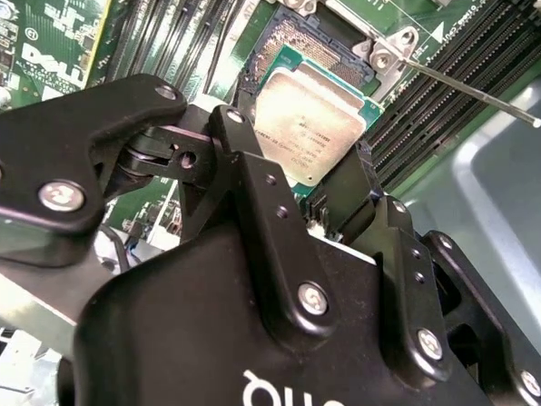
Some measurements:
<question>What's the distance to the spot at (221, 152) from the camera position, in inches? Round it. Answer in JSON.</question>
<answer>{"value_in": 4}</answer>
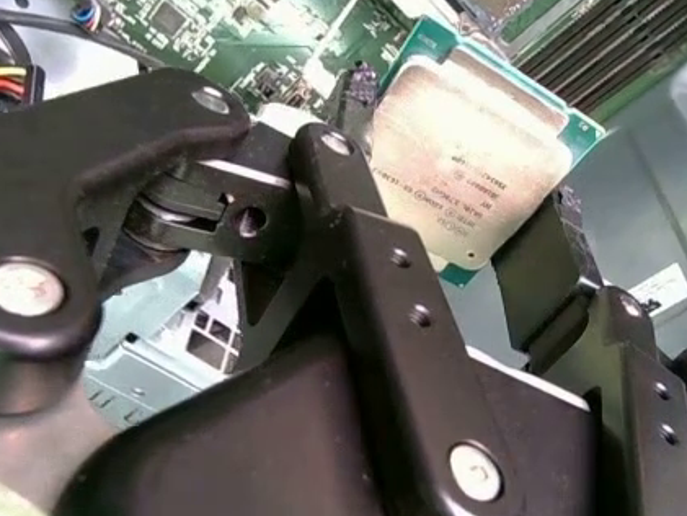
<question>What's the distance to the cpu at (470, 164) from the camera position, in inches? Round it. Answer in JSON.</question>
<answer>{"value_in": 6}</answer>
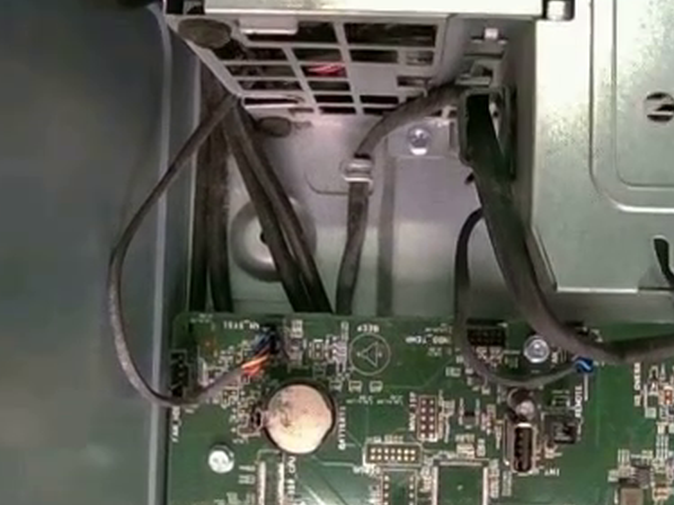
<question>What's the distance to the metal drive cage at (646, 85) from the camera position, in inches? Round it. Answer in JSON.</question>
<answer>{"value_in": 5}</answer>
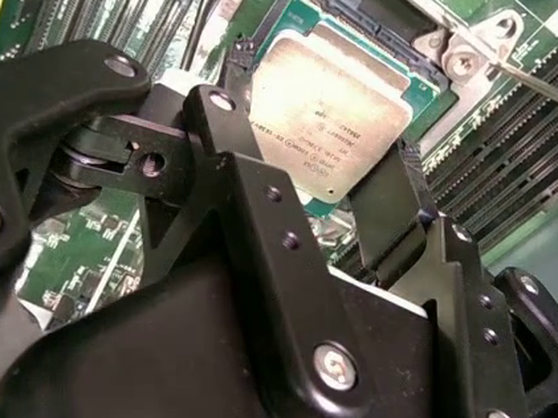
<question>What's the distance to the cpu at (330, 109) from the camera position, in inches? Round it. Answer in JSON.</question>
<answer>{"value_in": 6}</answer>
